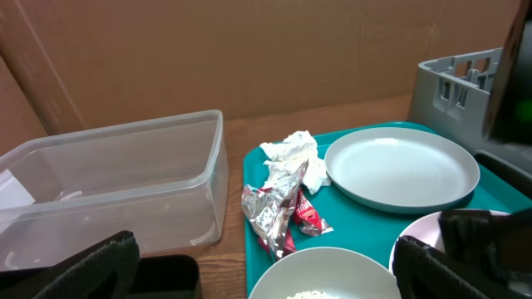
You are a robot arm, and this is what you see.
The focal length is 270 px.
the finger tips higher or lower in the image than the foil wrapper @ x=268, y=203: lower
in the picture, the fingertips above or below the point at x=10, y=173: below
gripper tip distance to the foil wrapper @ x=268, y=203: 19.5 centimetres
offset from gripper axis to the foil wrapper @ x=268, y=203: 0.3 centimetres right and 10.6 centimetres down
